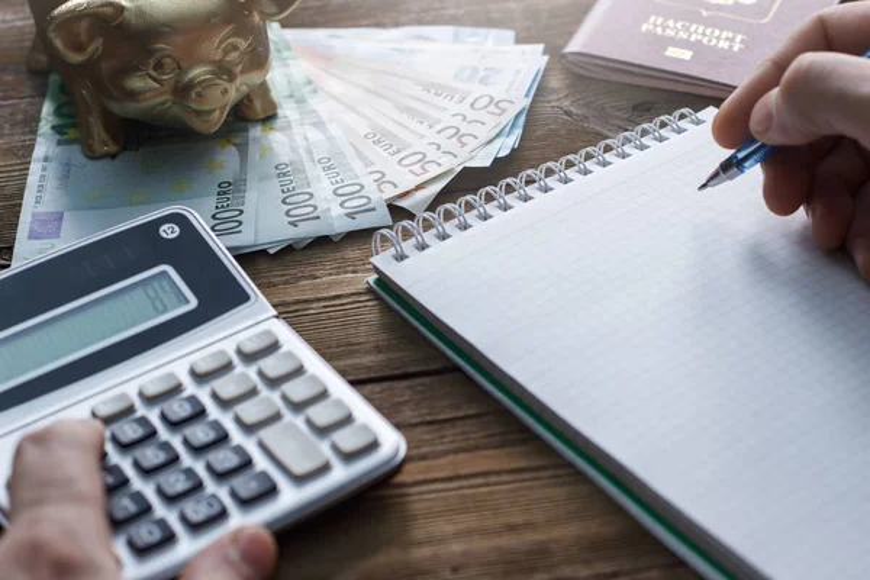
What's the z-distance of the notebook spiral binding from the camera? about 531 millimeters
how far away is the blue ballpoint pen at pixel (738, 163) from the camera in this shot about 513 millimeters
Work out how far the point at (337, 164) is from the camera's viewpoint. about 577 millimeters
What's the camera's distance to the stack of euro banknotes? about 588 millimeters
